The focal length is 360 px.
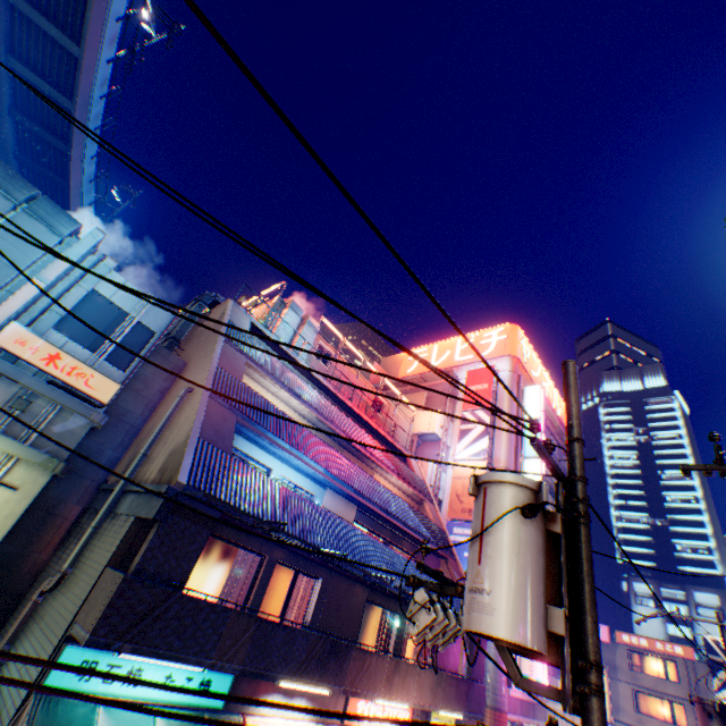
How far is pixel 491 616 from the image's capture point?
3461mm

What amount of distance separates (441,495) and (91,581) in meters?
24.1

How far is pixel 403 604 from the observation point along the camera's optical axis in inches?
621

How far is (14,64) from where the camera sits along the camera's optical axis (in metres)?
19.4

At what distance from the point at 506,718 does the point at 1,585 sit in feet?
77.7

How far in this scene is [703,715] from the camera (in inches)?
484

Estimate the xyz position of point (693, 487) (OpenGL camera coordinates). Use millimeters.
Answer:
(55653, -20906, -61094)

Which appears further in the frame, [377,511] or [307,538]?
[377,511]

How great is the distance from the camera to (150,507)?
8.63 m

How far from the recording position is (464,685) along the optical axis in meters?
15.7

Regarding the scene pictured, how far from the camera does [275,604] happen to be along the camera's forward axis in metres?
11.8

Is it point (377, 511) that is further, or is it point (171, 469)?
point (377, 511)

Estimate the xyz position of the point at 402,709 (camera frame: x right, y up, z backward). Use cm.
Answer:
(152, -1342, -1405)

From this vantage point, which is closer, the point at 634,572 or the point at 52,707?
the point at 52,707

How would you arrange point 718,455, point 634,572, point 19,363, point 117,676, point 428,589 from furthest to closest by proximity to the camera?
point 634,572
point 19,363
point 718,455
point 428,589
point 117,676

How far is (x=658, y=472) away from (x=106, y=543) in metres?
83.3

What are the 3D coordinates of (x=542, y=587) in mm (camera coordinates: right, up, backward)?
(1814, -2260, -3662)

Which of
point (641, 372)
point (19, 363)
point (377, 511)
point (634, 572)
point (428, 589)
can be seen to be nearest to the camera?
point (428, 589)

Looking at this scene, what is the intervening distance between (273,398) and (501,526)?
14.9 meters

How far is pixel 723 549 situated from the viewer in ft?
179

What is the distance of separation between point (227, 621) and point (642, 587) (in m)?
74.1

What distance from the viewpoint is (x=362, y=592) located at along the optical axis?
14.2 meters

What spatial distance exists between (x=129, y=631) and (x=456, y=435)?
27.0 metres
